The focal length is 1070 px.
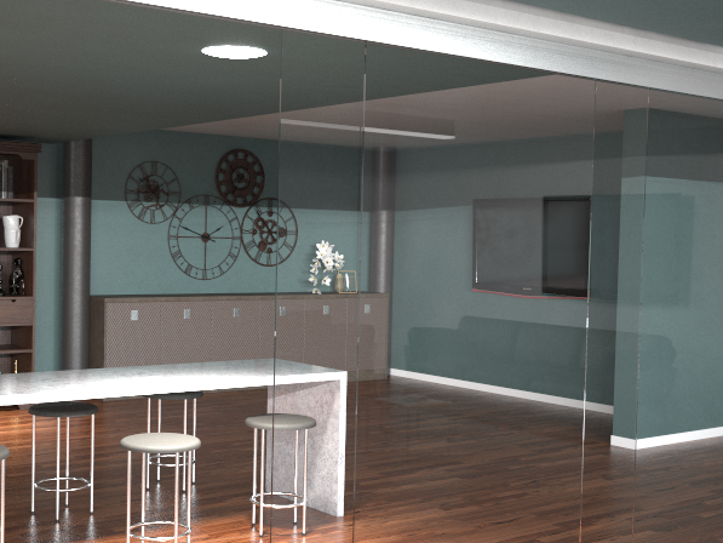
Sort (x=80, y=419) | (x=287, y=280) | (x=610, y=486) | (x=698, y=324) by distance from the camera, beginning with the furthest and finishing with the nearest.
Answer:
(x=80, y=419) → (x=698, y=324) → (x=610, y=486) → (x=287, y=280)

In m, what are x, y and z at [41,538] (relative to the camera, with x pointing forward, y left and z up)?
(4.60, 1.39, -1.16)

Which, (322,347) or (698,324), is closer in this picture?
(322,347)

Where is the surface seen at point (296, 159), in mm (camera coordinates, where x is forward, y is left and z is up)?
(2842, 174, 296)

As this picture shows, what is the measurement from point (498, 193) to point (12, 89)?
295 centimetres

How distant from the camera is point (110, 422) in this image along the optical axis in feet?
24.6

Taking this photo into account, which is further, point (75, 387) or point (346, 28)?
point (75, 387)

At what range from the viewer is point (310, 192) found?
9.44 ft

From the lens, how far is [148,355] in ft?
28.4

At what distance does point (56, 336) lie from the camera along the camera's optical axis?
8567mm

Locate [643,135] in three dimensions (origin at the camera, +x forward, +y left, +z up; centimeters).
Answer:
(376, -97, 47)

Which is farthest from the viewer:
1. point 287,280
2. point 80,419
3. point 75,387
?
point 80,419

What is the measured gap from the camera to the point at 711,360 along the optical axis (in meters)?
4.08

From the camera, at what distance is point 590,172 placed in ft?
11.8

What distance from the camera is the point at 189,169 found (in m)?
9.29

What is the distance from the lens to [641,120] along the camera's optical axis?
3.75m

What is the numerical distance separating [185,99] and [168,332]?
357cm

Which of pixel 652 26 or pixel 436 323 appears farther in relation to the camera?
pixel 652 26

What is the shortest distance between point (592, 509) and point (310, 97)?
69.4 inches

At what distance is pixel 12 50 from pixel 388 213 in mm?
1912

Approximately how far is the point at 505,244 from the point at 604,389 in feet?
2.31

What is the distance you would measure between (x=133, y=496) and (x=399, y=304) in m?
2.84

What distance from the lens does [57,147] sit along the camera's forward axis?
27.9ft
